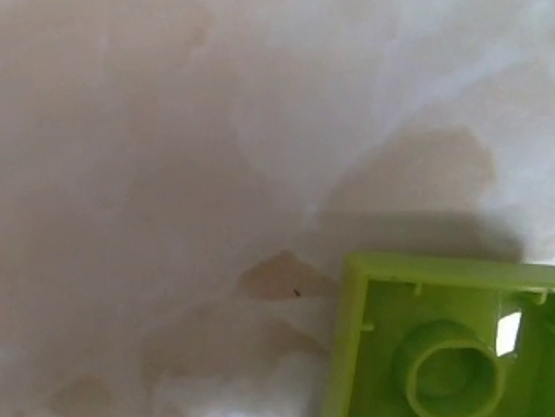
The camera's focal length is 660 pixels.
- Quick one: depth of the surface at 56,17? Reply in plain English.
- The z-distance from the camera to the surface at 56,17 is 8.8 centimetres.
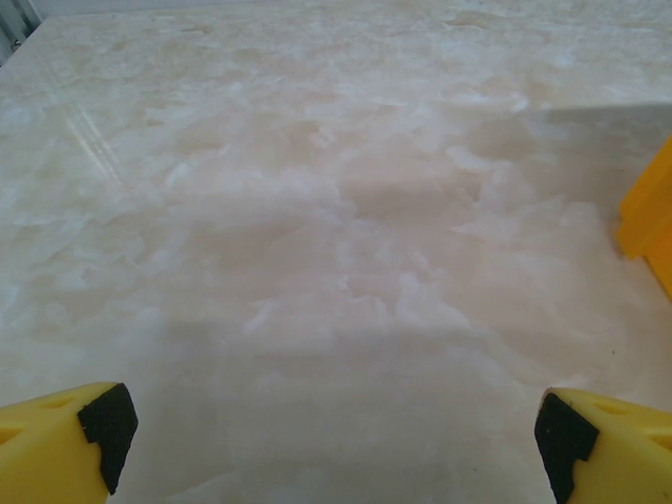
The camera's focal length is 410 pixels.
- Quick one: depth of the surface at 291,75? Reply in plain English.
- The z-distance from the camera to the surface at 291,75 is 28.2 centimetres.
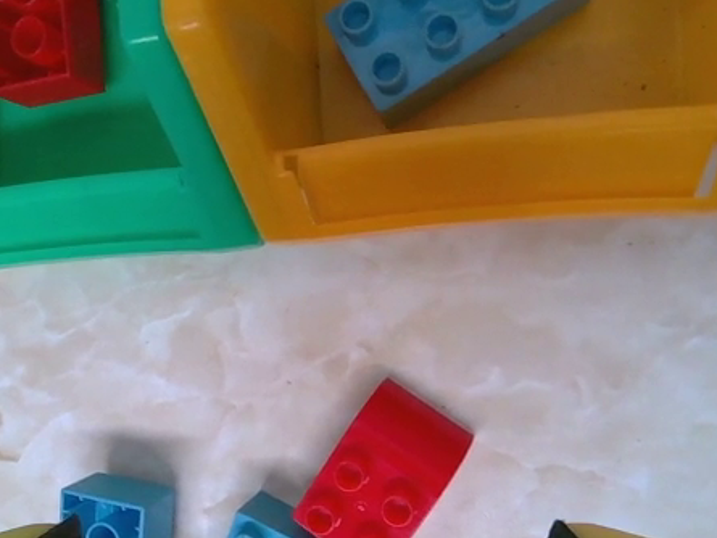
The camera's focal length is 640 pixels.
- Quick one: depth of the surface at 324,91? Reply in plain English.
- The z-distance from the camera to the surface at 324,91 is 19.5 centimetres.
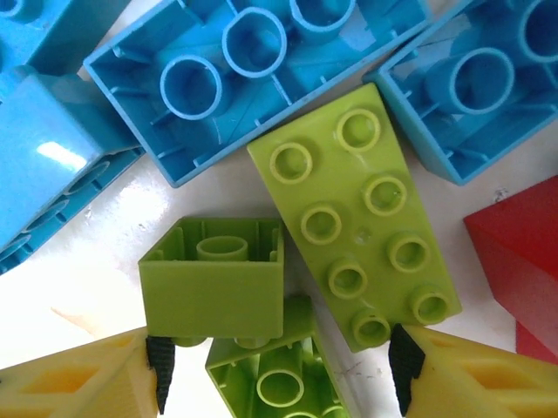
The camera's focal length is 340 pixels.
- Quick one: depth of the surface at 446,16? Reply in plain English.
- The z-distance from the camera to the surface at 446,16 is 6.7 centimetres.
